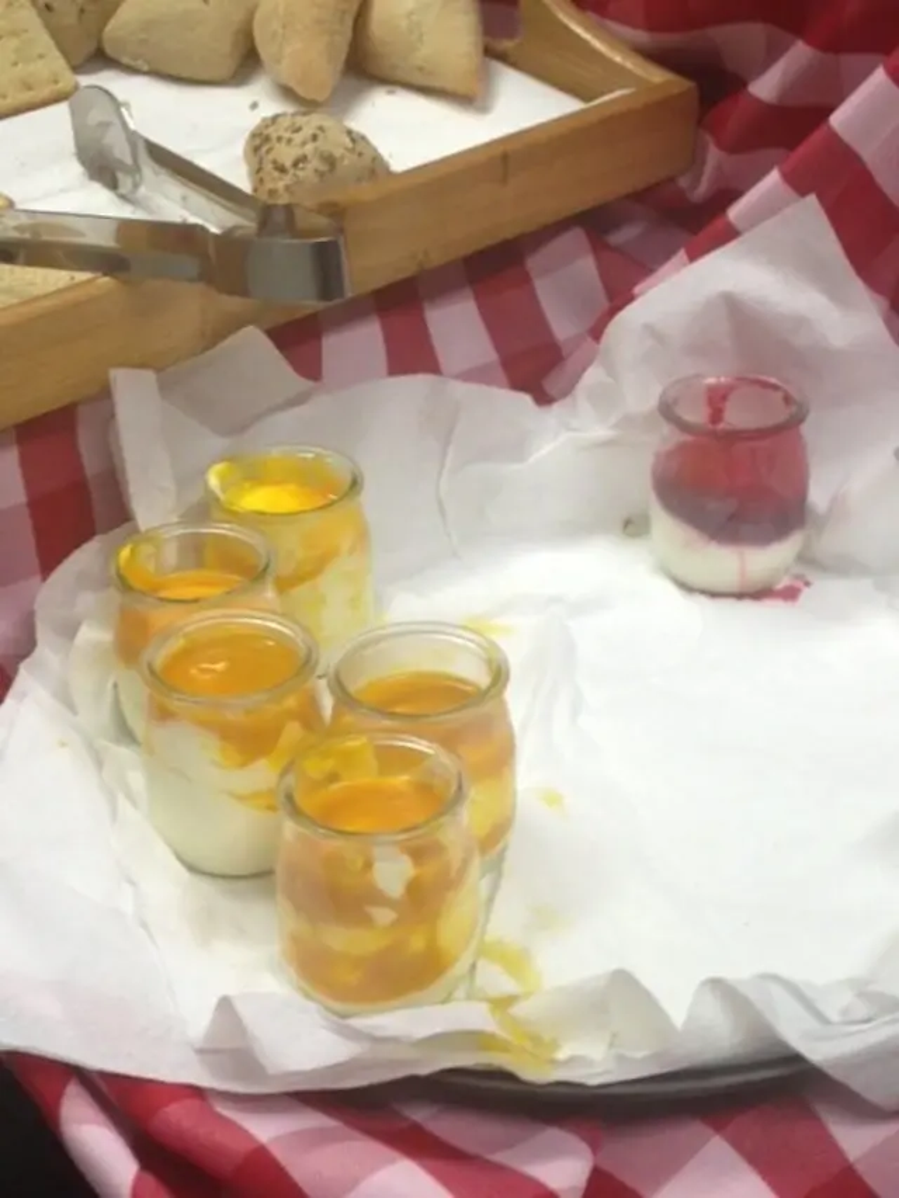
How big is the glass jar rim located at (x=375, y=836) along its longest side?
About 6.2cm.

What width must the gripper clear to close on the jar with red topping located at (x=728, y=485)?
About 6.5cm.

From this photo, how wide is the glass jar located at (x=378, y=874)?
About 6.6cm.

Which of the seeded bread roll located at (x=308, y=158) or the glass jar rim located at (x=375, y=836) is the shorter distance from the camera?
The glass jar rim.

